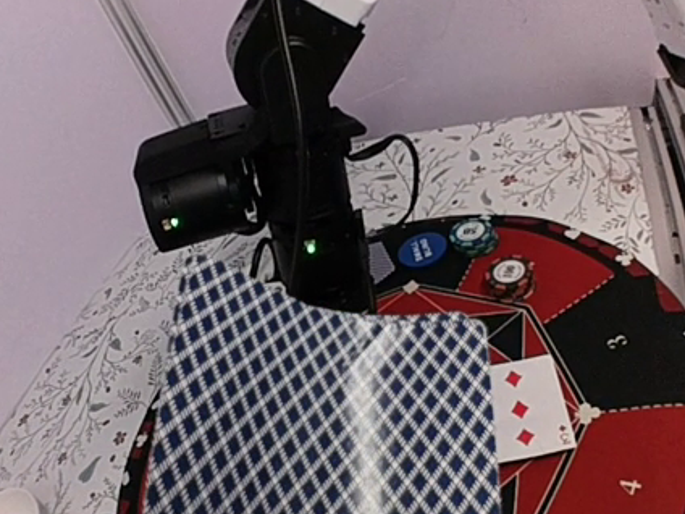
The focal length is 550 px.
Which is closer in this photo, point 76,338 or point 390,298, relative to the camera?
point 390,298

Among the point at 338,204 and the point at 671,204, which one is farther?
the point at 671,204

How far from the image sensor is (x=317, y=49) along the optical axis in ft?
0.885

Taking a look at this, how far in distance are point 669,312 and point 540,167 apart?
24.7 cm

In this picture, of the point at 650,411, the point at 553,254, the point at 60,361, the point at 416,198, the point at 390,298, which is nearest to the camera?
the point at 650,411

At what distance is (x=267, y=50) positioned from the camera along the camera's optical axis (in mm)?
265

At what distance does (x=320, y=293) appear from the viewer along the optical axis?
0.350 meters

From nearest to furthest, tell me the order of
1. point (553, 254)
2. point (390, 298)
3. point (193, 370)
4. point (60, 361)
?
1. point (193, 370)
2. point (553, 254)
3. point (390, 298)
4. point (60, 361)

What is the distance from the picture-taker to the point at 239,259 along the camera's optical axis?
0.646m

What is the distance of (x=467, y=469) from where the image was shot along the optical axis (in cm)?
8.4

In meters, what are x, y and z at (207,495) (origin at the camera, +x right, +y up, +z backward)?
(-0.020, -0.034, -0.073)

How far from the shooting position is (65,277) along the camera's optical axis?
0.698 metres

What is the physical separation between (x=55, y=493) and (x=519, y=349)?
449mm

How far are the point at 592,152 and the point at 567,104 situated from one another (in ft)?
0.572

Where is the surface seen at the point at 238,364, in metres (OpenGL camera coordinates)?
(-0.017, -0.017, -0.088)

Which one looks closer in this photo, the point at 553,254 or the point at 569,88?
the point at 553,254

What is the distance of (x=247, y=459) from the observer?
0.078 metres

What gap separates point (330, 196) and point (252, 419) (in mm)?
252

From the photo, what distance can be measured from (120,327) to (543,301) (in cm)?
49.1

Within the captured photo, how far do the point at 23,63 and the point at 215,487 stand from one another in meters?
0.770

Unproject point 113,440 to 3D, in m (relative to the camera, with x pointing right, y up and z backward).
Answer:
(-0.224, -0.175, -0.485)

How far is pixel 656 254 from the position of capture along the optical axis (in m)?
0.421

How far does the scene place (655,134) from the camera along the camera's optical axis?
1.811 ft
